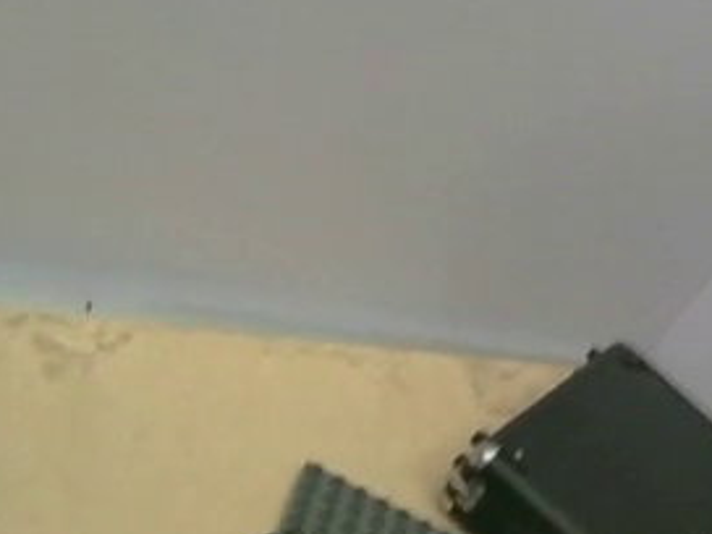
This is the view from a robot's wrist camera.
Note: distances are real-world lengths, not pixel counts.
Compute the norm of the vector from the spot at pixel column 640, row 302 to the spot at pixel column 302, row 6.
19.5 in.

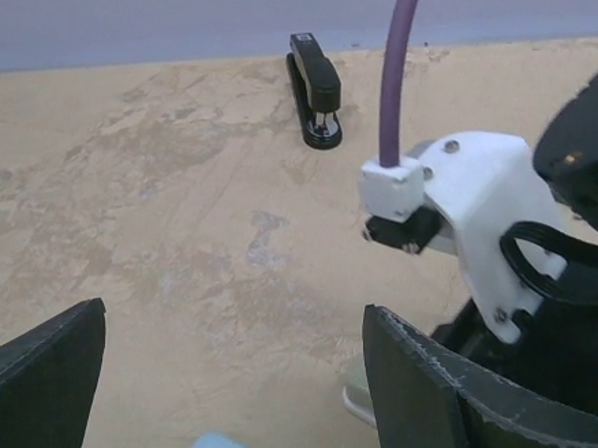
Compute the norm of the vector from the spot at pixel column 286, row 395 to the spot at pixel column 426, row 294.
5.1 in.

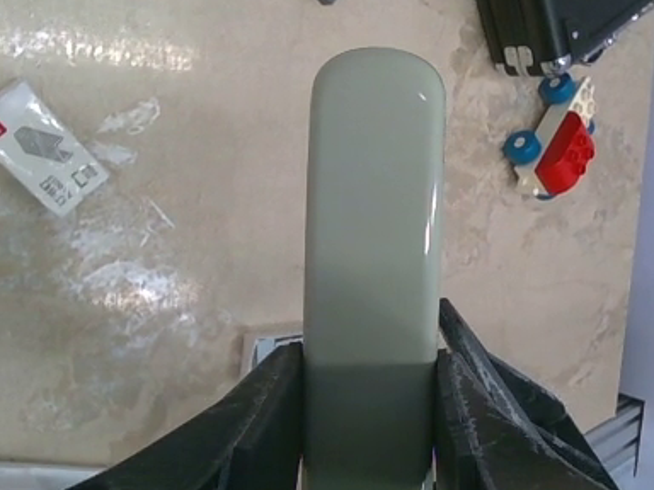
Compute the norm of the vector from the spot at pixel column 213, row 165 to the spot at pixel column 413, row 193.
10.1 in.

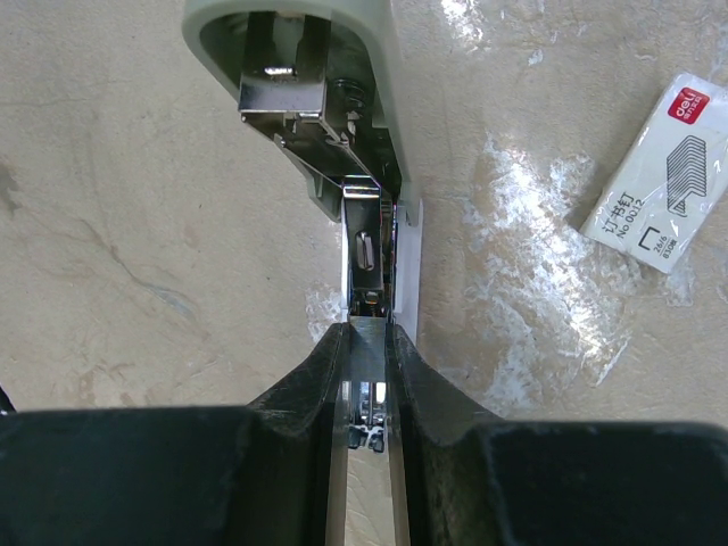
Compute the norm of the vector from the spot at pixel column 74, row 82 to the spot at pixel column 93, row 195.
1.8 in.

